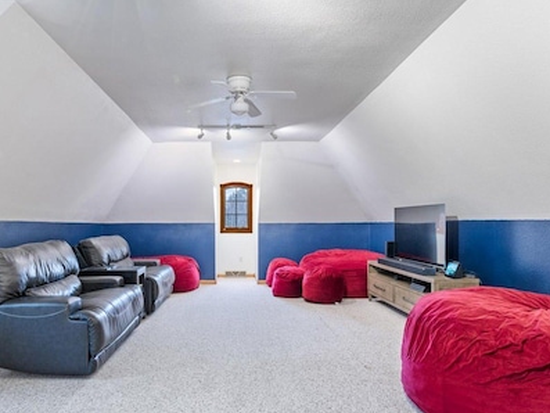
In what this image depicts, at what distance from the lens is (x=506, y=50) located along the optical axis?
2.81 metres

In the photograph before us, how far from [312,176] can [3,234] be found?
16.6ft

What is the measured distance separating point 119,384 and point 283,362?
4.43ft

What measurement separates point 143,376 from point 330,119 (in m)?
4.04

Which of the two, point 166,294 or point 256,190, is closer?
point 166,294

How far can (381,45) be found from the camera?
10.8 ft

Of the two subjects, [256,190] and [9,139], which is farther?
[256,190]

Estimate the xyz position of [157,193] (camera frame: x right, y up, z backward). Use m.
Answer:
(-2.28, 0.24, -6.94)

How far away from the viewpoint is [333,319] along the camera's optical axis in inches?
184

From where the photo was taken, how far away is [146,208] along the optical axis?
7.11m

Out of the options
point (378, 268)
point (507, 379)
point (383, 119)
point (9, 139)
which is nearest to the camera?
point (507, 379)

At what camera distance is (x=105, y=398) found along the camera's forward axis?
2.39 metres

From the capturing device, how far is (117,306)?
10.7 ft

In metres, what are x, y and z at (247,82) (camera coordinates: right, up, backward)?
(-0.30, 1.21, -3.75)

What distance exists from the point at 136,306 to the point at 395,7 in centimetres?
353

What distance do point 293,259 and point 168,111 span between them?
4140 mm

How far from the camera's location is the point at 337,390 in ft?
8.83

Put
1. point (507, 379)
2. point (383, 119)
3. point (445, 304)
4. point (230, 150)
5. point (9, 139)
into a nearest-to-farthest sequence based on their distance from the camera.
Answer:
point (507, 379), point (445, 304), point (9, 139), point (383, 119), point (230, 150)

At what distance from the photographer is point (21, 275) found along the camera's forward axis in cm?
296

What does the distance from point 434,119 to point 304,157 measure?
314 cm

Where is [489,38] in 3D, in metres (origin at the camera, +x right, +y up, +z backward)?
(1.45, 1.15, -2.83)

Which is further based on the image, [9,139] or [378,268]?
[378,268]

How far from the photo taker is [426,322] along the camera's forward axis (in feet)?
8.42
